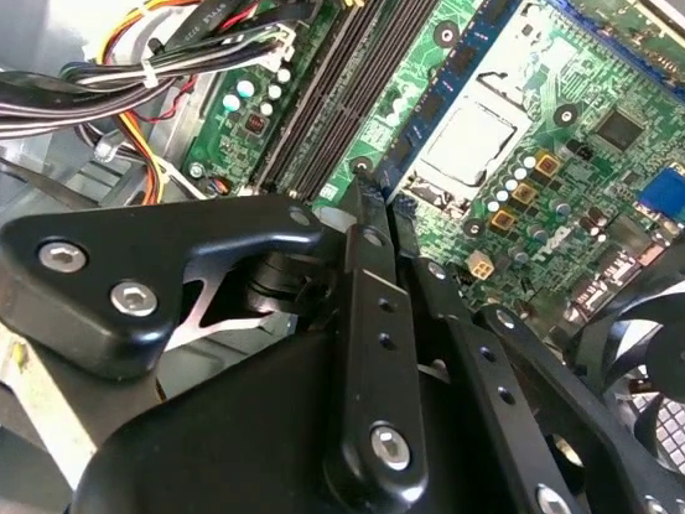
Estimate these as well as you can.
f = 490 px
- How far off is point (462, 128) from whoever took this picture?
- About 23.9 centimetres from the camera.
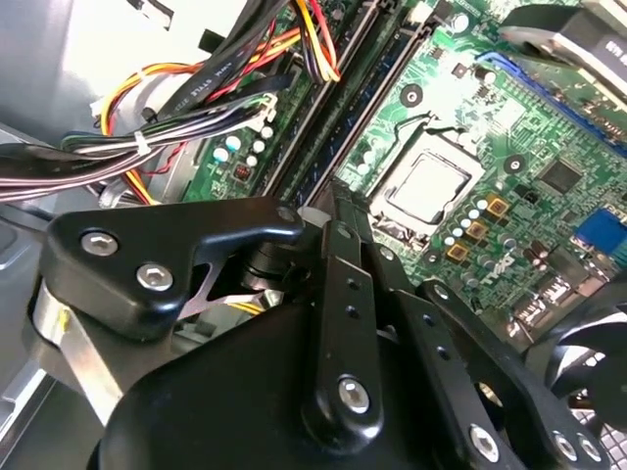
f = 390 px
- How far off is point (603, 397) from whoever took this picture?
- About 18.3 centimetres from the camera.
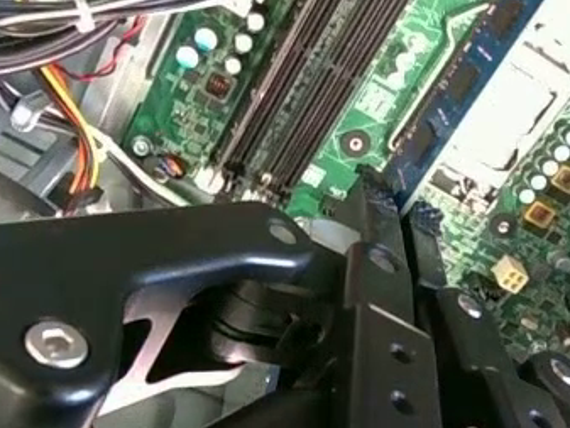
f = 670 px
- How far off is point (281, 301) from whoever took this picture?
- About 11.0 centimetres from the camera.
